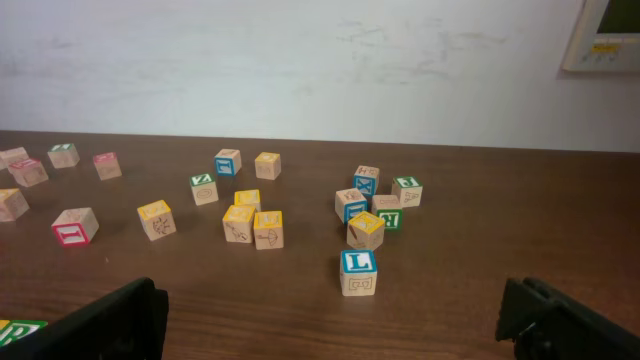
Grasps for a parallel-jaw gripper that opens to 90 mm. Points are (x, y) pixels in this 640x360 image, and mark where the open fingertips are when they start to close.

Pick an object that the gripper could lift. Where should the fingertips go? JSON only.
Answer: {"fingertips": [[329, 279], [383, 279]]}

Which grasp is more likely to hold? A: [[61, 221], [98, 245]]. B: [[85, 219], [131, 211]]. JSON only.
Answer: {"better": "A", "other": "misses"}

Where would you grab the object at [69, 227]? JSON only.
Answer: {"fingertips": [[58, 251], [102, 215]]}

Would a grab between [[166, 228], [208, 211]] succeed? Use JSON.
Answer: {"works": false, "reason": "finger_hits_object"}

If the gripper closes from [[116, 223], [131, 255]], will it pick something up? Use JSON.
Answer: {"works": false, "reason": "misses"}

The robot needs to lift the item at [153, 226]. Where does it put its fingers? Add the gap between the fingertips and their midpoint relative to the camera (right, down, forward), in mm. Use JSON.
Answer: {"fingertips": [[134, 234], [180, 217]], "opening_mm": 53, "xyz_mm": [-191, 56, 388]}

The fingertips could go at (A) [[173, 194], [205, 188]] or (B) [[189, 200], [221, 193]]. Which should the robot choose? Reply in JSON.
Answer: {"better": "B", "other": "finger_hits_object"}

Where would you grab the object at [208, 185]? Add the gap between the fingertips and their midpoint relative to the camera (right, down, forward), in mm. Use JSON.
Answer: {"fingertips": [[178, 193], [231, 195]], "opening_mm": 75, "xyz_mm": [-156, 22, 450]}

